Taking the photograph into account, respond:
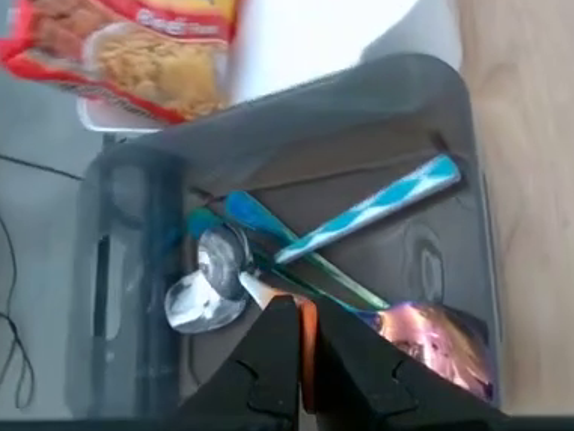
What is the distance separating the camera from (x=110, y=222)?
262mm

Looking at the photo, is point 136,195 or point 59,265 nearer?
point 136,195

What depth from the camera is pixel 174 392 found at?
0.284 m

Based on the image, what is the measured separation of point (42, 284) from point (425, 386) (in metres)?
2.039

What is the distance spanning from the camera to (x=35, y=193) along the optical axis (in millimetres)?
1996

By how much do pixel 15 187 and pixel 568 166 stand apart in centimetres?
230.6

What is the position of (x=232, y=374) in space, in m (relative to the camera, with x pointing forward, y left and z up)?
(0.068, 0.008, -0.022)

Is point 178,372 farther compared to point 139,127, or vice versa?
point 178,372

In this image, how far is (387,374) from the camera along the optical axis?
0.069 metres

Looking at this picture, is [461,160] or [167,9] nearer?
[461,160]

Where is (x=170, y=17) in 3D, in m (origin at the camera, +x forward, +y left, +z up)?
(0.263, 0.064, 0.108)

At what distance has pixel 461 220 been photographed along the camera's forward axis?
0.229m

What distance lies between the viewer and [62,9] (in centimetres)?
23.3

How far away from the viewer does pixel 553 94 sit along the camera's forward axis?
0.221 m

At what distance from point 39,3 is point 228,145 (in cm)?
11.4

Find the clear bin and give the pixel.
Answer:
(451, 130)

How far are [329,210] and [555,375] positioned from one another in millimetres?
125

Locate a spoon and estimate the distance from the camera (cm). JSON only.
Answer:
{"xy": [204, 285], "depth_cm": 27.5}

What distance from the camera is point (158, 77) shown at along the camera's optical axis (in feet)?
0.844
